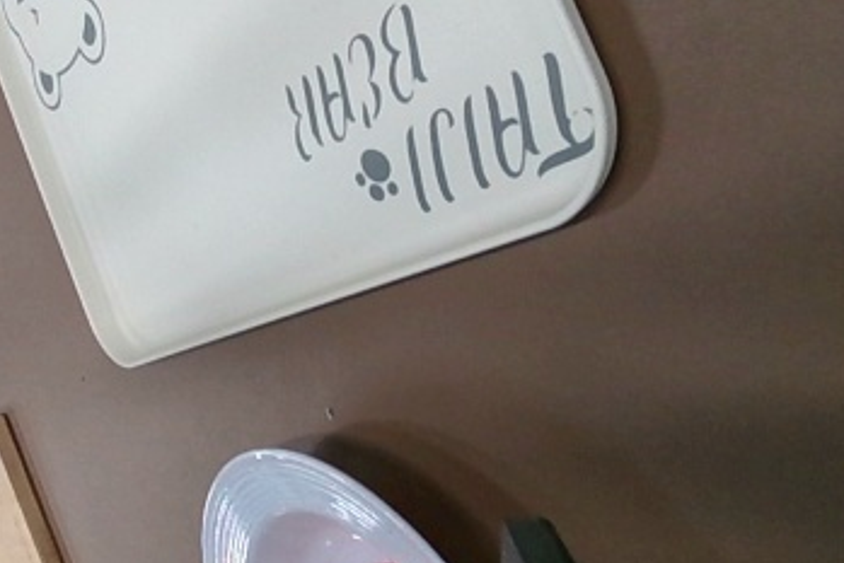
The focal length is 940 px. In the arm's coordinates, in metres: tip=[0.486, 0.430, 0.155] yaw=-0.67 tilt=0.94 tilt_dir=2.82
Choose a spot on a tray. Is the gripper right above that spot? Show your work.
Tray: at (298, 71)
Spot straight below the gripper: (697, 276)
Error right in the image ≈ -0.164 m
Error up in the image ≈ 0.025 m
Image right, in the arm's axes = (cos(yaw), sin(yaw)) = (cos(-0.67), sin(-0.67)) = (0.784, -0.621)
Image up, in the arm's axes = (-sin(yaw), cos(yaw)) = (0.621, 0.784)
Move = error right * image right + error up * image up = -0.164 * (0.784, -0.621) + 0.025 * (0.621, 0.784) = (-0.113, 0.121) m
Target = tip + move = (0.486, 0.430) + (-0.113, 0.121) = (0.373, 0.551) m
Length of the move = sqrt((-0.113)^2 + 0.121^2) = 0.166 m
Lined up (within 0.02 m)? 0.166 >= 0.02, so no
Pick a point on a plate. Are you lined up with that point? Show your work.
Plate: at (293, 527)
Spot straight below the gripper: (697, 276)
Error right in the image ≈ -0.146 m
Error up in the image ≈ -0.175 m
Image right, in the arm's axes = (cos(yaw), sin(yaw)) = (cos(-0.67), sin(-0.67)) = (0.784, -0.621)
Image up, in the arm's axes = (-sin(yaw), cos(yaw)) = (0.621, 0.784)
Move = error right * image right + error up * image up = -0.146 * (0.784, -0.621) + (-0.175) * (0.621, 0.784) = (-0.223, -0.047) m
Target = tip + move = (0.486, 0.430) + (-0.223, -0.047) = (0.263, 0.383) m
Length of the move = sqrt((-0.223)^2 + (-0.047)^2) = 0.228 m
Lined up (within 0.02 m)? 0.228 >= 0.02, so no
